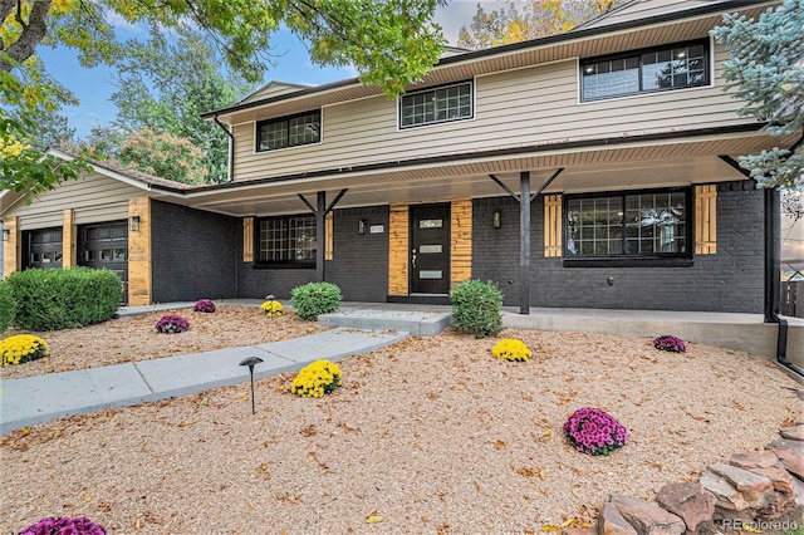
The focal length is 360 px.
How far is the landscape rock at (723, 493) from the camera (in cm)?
211.1
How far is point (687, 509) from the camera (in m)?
1.979
